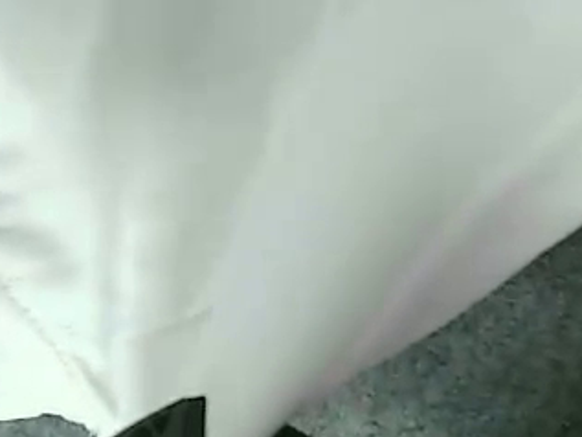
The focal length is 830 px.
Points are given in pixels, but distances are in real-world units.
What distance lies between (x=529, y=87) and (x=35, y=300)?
114mm

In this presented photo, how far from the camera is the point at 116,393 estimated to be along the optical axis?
0.185 m

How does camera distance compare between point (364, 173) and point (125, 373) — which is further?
point (125, 373)

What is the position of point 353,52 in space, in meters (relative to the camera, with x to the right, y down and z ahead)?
(0.012, -0.032, 0.165)

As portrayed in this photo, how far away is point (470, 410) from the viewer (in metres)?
0.200

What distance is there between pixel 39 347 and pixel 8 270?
0.019 meters

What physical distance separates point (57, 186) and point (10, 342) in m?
0.037

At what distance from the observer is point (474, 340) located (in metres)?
0.196

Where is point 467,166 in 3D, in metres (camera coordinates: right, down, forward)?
(0.034, -0.010, 0.162)

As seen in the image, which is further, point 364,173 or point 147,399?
point 147,399

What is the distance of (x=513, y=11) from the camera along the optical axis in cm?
16.0

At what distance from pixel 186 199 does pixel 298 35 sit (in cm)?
4.3

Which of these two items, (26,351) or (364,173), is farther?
(26,351)

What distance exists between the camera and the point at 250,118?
0.182m

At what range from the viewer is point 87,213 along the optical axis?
0.186 m

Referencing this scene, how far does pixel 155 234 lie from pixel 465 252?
0.068m

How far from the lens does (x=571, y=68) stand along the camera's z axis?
162 mm

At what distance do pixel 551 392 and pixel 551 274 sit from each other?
0.029 meters

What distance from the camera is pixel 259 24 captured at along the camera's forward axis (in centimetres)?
17.9

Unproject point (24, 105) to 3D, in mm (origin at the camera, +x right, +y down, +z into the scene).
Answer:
(-60, -25, 187)

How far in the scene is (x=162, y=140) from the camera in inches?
7.29
